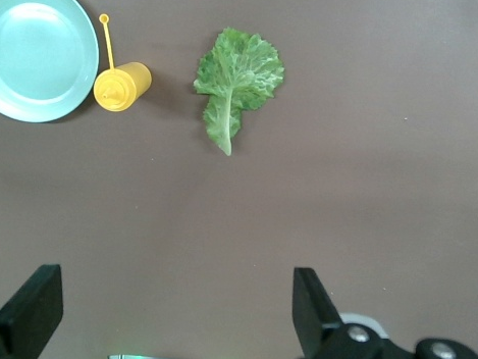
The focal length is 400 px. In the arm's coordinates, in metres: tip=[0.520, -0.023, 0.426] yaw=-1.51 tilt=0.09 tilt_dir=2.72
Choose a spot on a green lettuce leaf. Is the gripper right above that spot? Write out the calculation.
Green lettuce leaf: at (240, 74)
Where the gripper would land: (208, 120)
Error right in the image ≈ 0.046 m
Error up in the image ≈ 0.063 m
Image right, in the arm's axes = (cos(yaw), sin(yaw)) = (cos(-1.51), sin(-1.51)) = (0.061, -0.998)
Image up, in the arm's axes = (-sin(yaw), cos(yaw)) = (0.998, 0.061)
Move = error right × image right + error up × image up = 0.046 × (0.061, -0.998) + 0.063 × (0.998, 0.061) = (0.066, -0.042) m
New position = tip + move = (0.520, -0.023) + (0.066, -0.042) = (0.586, -0.065) m
Distance to move = √(0.066² + (-0.042)²) = 0.078 m
Lined up (within 0.02 m)? 0.078 ≥ 0.02, so no
